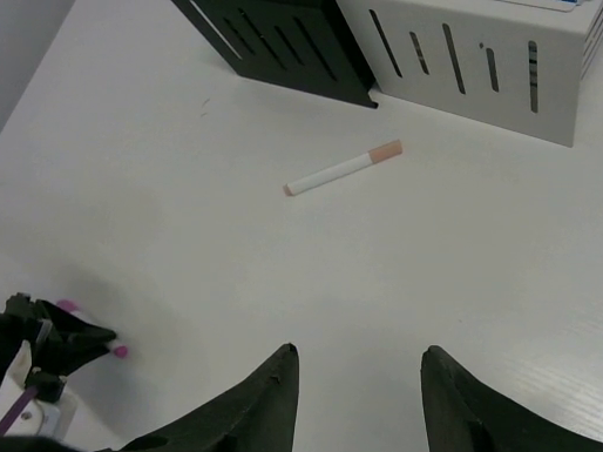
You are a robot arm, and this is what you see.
* **the pink marker at (x=119, y=349) left/right of gripper:** left
* **the pink marker at (x=119, y=349) axial distance ahead of gripper (millimeters):** 189
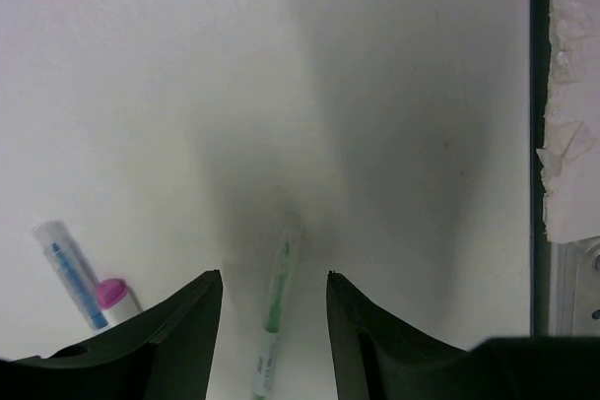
* **the pink cap left/right of gripper:** left
* **the pink cap axial distance ahead of gripper (millimeters):** 6
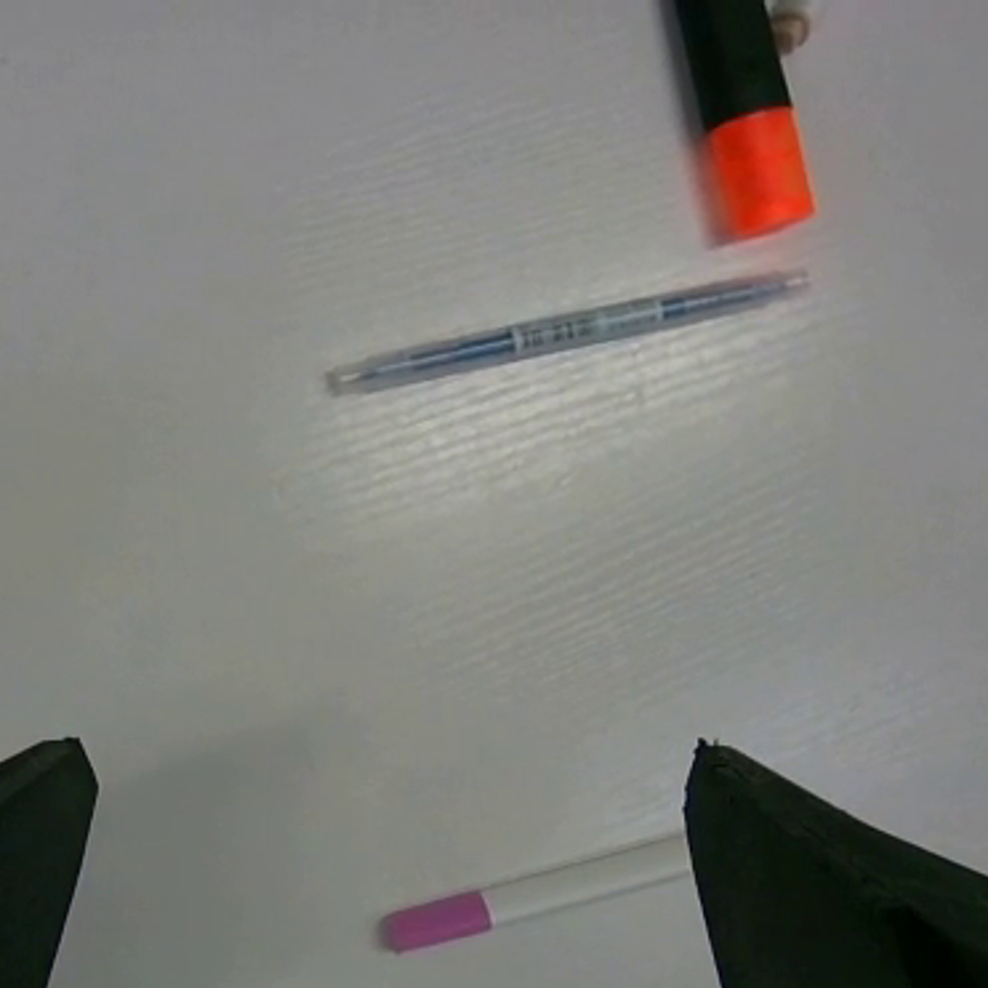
* **the blue pen left/right of gripper:** right
* **the orange-black highlighter axial distance ahead of gripper (millimeters):** 226
